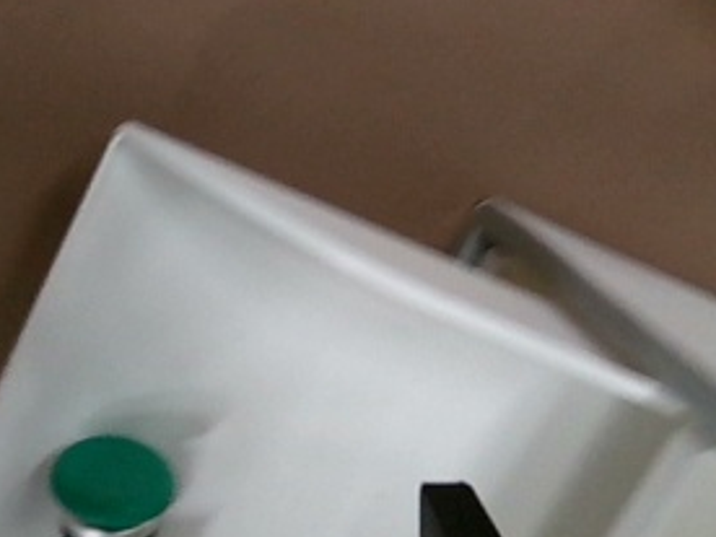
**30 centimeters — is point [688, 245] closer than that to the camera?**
nope

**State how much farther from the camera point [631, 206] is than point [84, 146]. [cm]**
roughly 6.4 centimeters

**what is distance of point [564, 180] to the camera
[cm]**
roughly 41.8 centimeters

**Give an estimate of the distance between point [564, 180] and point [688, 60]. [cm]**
roughly 6.6 centimeters

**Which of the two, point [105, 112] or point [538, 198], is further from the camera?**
point [538, 198]

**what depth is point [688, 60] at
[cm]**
roughly 40.8 centimeters

